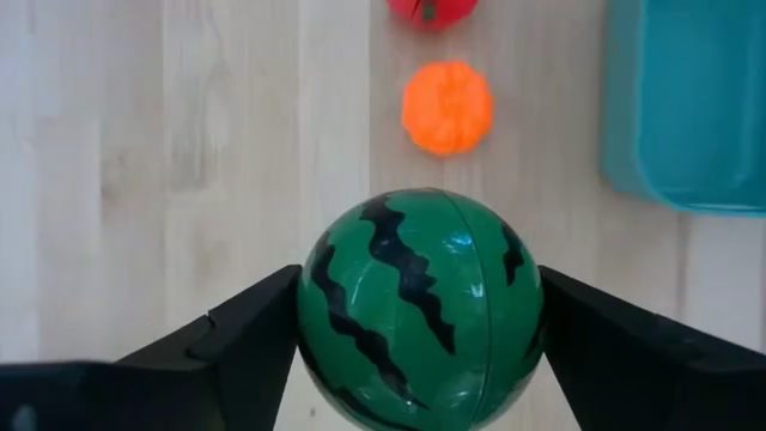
Which half of the photo, right or left, would you crop off to get rid of the part of the teal container at pixel 685,91?
(A) left
(B) right
B

Would you be wrong to say the teal container at pixel 685,91 is in neither the centre nor the right of the picture?
(A) no
(B) yes
B

